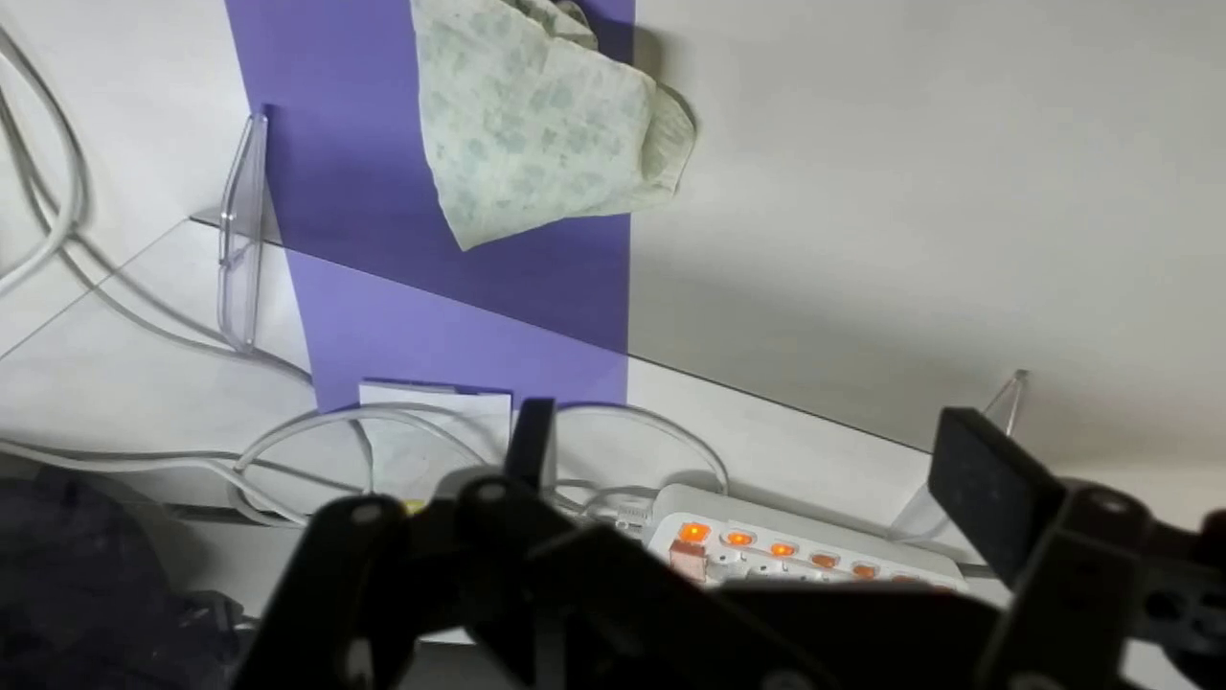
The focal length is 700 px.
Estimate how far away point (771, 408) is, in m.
0.603
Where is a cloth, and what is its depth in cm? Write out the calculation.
Position in the image: (537, 126)
Edges: (421, 129), (650, 76)
Size in the image = √((650 − 421)² + (129 − 76)²) = 235 px
Physical size ≈ 14.9 cm
Distance = focal length × physical size ÷ size in the image = 700 × 14.9 ÷ 235 = 44.4 cm
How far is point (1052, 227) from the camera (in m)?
0.522
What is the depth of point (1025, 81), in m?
0.468
